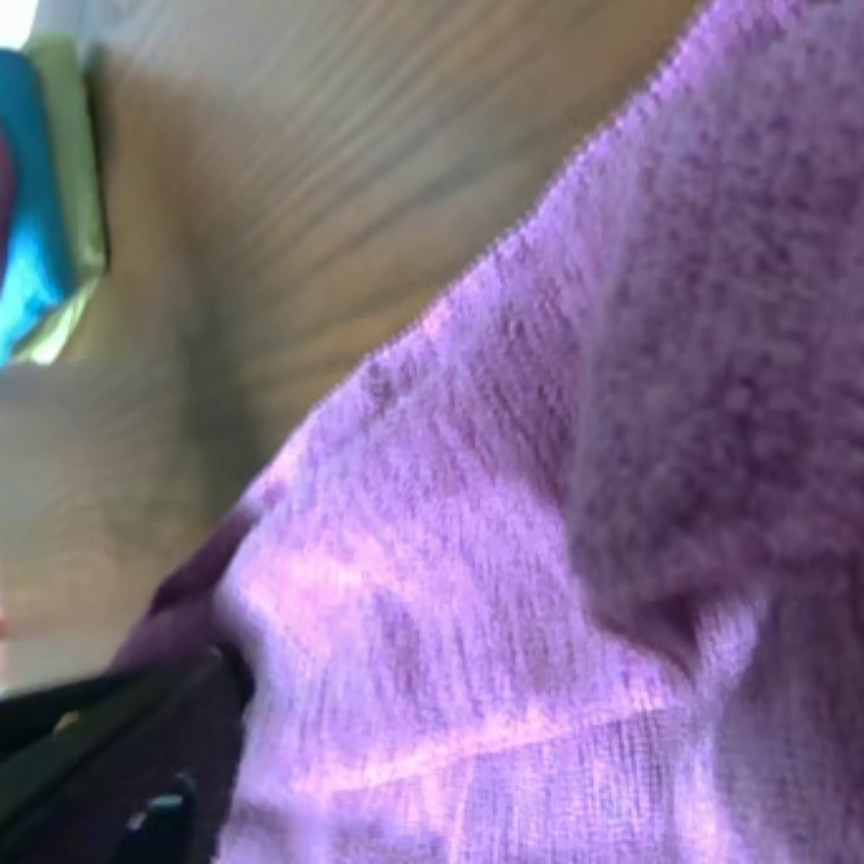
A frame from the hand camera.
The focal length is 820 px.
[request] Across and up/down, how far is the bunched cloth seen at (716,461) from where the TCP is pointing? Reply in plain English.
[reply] 0.013 m to the right and 0.039 m up to line up with the bunched cloth seen at (716,461).
